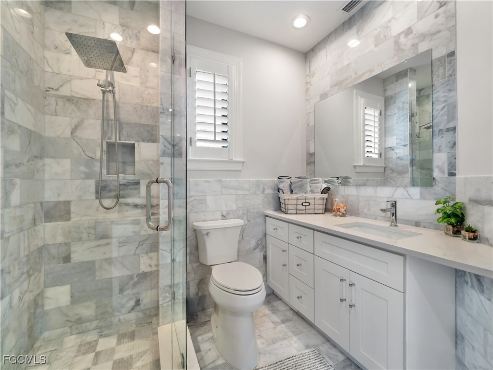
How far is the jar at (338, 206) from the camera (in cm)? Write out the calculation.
Edges: (337, 198), (337, 216)
Physical size: about 16.5 cm
Apparent size = 216 - 198 = 18 px
Focal length: about 200 px
Depth = focal length * physical size / apparent size = 200 * 16.5 / 18 = 183.3 cm
